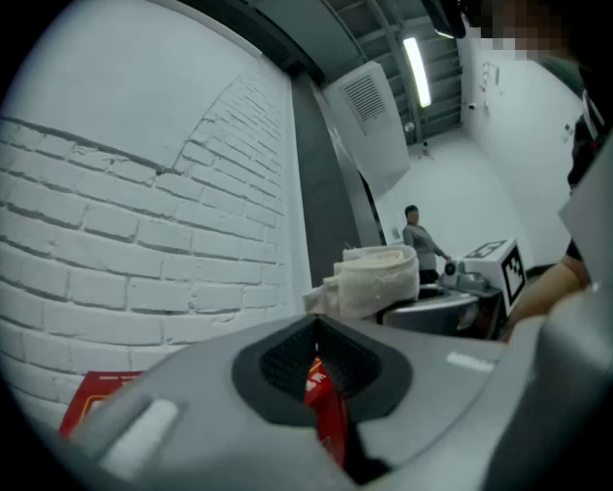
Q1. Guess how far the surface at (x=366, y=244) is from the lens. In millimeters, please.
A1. 463 mm.

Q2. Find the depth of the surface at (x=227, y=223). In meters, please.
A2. 0.356 m.

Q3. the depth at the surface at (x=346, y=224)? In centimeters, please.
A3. 45.3 cm.

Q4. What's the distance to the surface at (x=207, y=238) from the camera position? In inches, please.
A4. 12.0 in.

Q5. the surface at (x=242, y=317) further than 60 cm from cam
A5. No.

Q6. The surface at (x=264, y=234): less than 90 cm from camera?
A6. Yes.

